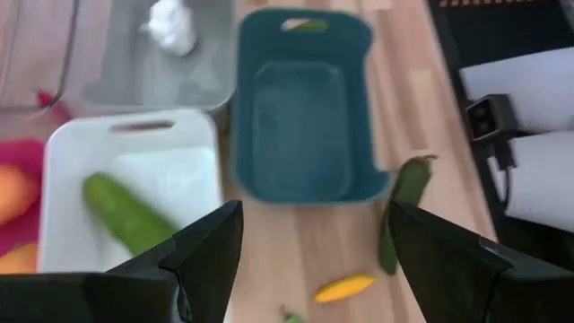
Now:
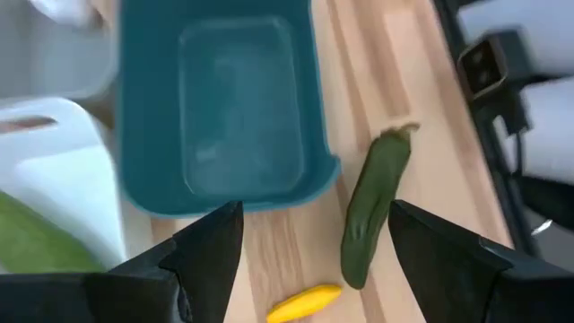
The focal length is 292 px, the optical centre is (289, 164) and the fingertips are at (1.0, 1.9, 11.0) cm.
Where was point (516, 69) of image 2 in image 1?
[508, 123]
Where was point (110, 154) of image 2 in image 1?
[218, 157]
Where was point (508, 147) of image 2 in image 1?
[499, 180]
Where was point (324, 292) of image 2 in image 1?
[361, 280]
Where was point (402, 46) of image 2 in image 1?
[422, 96]
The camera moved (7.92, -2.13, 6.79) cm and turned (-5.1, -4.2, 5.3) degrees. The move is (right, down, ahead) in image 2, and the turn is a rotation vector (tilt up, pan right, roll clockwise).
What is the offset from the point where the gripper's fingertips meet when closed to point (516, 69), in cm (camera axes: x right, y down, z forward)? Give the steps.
In image 1: (508, 123)
Lens distortion: small
Without the rotation = (508, 123) rotated by (5.1, 4.2, -5.3) degrees = (542, 70)
Disparity in x = 542 − 516 = 26 px
Pixels from centre = 542 − 289 = 253 px
Depth = (focal length × move right − pixels from centre × move ahead) / disparity = (292 × 7.92 − 253 × 6.79) / 26 = (2312.64 − 1717.87) / 26 = 594.77 / 26 = 22.9 cm
Right of the camera ≈ 18.1 cm
Down from the camera ≈ -7.6 cm
From the fingertips = (right, down, depth) − fingertips = (18.1, -7.6, 22.9) − (1.0, 1.9, 11.0) = (17.1, -9.5, 11.9) cm
Would closing now pinch that exact spot? no
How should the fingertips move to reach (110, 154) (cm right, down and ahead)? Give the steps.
In image 1: (218, 157)
Lens distortion: small
Without the rotation = (218, 157) rotated by (5.1, 4.2, -5.3) degrees = (238, 137)
Disparity in x = 238 − 110 = 128 px
Pixels from centre = 238 − 289 = -51 px
Depth = (focal length × move right − pixels from centre × move ahead) / disparity = (292 × 7.92 − (-51) × 6.79) / 128 = (2312.64 − (-346.29)) / 128 = 2658.93 / 128 = 20.8 cm
Right of the camera = (x − centre x) × depth / focal length = (110 − 289) × 20.8 / 292 = -12.8 cm
Down from the camera = (y − centre y) × depth / focal length = (154 − 164) × 20.8 / 292 = -0.7 cm
From the fingertips = (right, down, depth) − fingertips = (-12.8, -0.7, 20.8) − (1.0, 1.9, 11.0) = (-13.8, -2.6, 9.8) cm
Would closing now pinch that exact spot? no
